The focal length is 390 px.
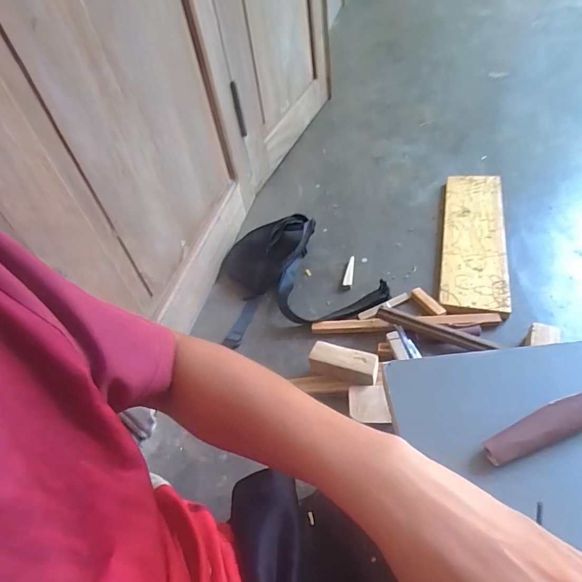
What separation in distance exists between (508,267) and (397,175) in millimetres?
398

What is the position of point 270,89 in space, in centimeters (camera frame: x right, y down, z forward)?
(-5.4, -53.4, 103.8)

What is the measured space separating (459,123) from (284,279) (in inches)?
31.42

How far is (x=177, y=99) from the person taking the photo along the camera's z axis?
2.267ft

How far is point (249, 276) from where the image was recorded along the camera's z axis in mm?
804

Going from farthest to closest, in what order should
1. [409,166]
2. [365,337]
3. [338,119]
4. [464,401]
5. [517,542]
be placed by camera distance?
1. [338,119]
2. [409,166]
3. [365,337]
4. [464,401]
5. [517,542]

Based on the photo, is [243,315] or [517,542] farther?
[243,315]

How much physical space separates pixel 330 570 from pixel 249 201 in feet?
2.72

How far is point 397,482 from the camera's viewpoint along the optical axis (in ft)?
0.72

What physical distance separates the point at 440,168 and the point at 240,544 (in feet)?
3.14

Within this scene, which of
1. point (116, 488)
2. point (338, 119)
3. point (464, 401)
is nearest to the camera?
point (116, 488)

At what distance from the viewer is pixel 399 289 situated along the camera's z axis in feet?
2.41

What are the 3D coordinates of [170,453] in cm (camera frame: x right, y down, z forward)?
(-18.1, 24.3, 58.6)

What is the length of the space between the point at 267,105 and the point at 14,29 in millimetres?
707

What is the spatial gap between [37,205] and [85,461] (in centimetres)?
27.9

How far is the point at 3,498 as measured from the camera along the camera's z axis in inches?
7.35

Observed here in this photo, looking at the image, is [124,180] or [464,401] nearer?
[464,401]

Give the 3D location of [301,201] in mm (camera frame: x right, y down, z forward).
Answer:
(26, -231, 1008)

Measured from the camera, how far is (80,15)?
47.5 cm

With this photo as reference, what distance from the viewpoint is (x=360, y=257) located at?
0.82 meters

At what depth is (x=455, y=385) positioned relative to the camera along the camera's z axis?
1.207 feet

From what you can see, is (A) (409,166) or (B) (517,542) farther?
(A) (409,166)

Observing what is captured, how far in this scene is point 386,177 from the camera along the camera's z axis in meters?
1.02
